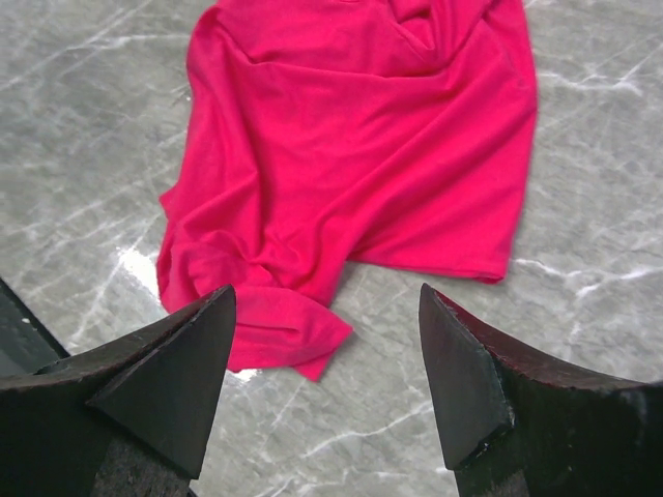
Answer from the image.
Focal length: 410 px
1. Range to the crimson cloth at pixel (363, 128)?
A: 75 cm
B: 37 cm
B
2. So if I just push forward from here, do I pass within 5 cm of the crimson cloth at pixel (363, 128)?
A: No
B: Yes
A
